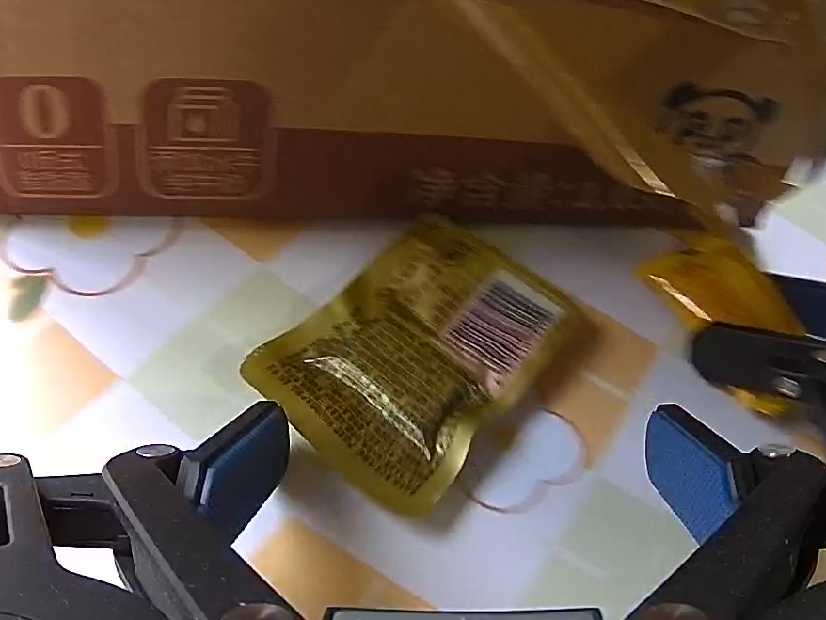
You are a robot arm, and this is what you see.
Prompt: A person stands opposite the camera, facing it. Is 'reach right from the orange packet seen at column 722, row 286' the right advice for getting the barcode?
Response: yes

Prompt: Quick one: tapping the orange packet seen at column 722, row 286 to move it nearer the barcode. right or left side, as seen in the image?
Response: right

